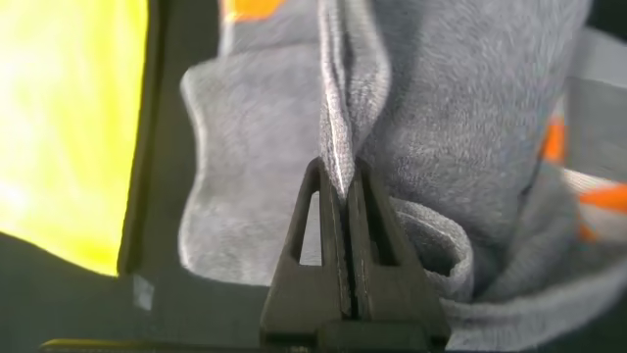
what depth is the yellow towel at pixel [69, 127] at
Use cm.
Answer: 26.5
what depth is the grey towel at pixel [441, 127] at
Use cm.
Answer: 23.2
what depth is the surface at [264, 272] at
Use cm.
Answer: 27.5
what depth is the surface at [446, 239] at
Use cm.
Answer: 20.5
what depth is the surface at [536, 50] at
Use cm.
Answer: 21.2
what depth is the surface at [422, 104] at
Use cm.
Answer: 23.4
